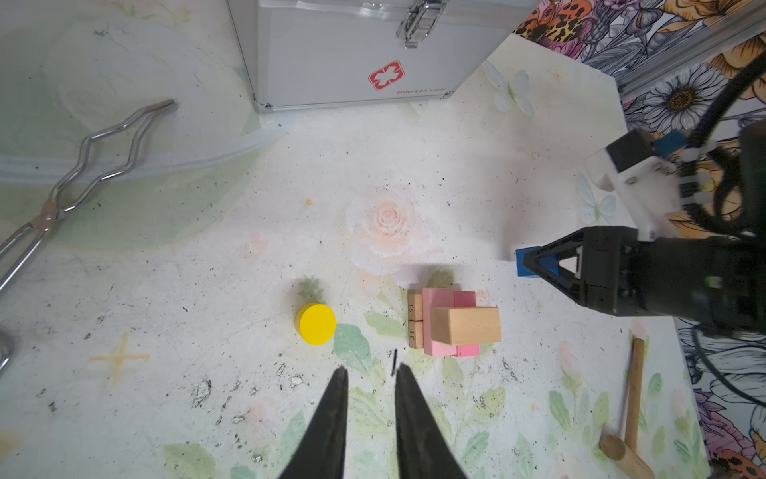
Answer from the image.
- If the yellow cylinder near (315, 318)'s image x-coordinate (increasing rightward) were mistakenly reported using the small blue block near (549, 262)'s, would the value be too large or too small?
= too large
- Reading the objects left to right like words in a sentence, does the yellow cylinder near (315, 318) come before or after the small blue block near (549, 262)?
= before
